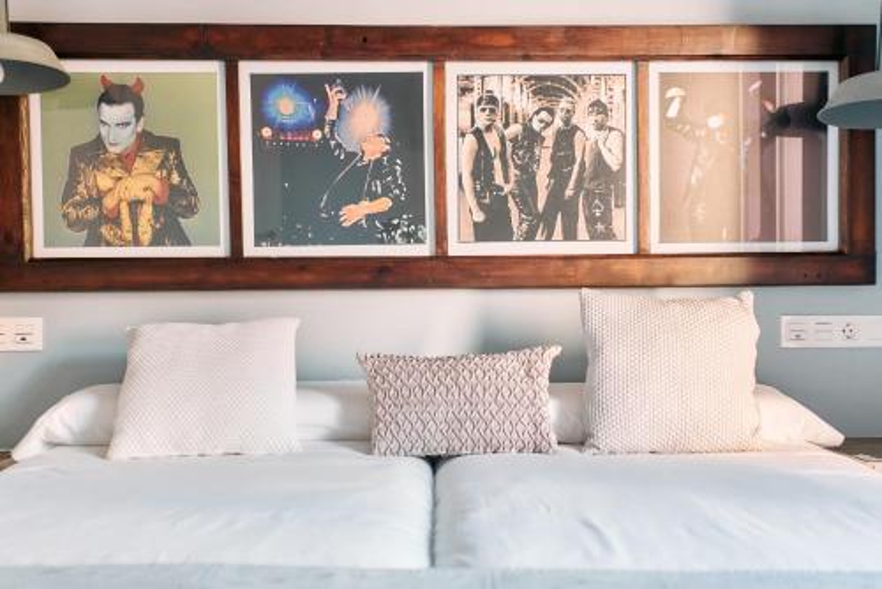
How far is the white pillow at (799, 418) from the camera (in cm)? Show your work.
Endpoints: (755, 390), (843, 441)
True span ≈ 28.6 cm
Span in pixels = √((843 − 755)² + (441 − 390)²) = 102 px
Focal length ≈ 720 px
Distance from the camera = focal length × true span ÷ span in pixels = 720 × 28.6 ÷ 102 = 201.9 cm
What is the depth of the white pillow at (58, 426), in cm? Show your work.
Endpoints: (11, 451), (112, 433)
True span ≈ 28.4 cm
Span in pixels = √((112 − 11)² + (451 − 433)²) = 103 px
Distance from the camera = focal length × true span ÷ span in pixels = 720 × 28.4 ÷ 103 = 198.5 cm
